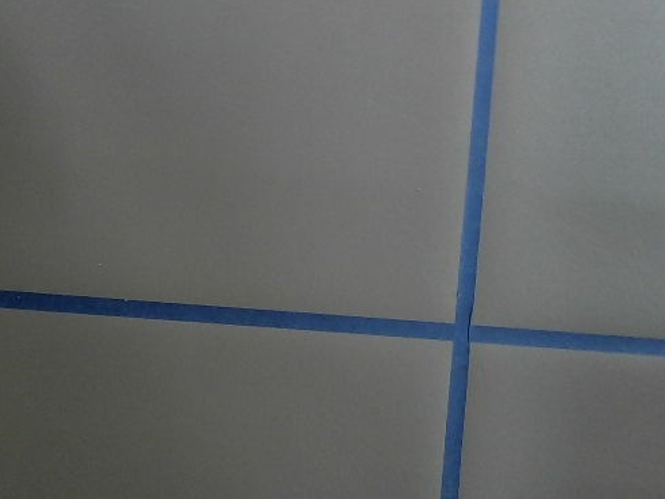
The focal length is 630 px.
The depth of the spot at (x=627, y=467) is 36.0 centimetres.
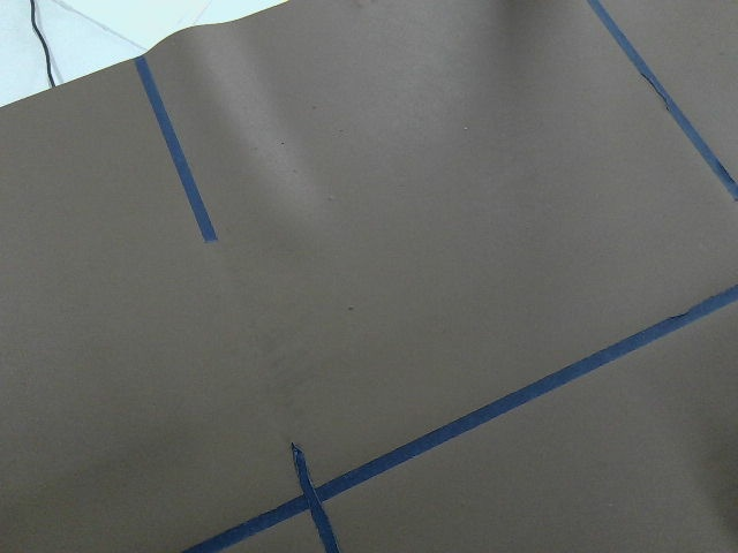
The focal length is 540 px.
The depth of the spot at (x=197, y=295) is 41.0 centimetres.
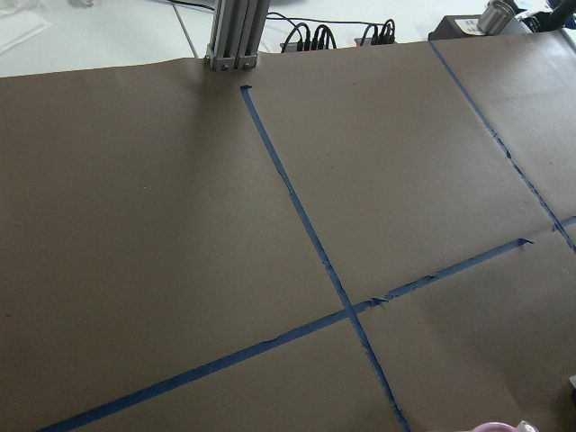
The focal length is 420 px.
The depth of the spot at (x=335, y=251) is 50.9 centimetres.
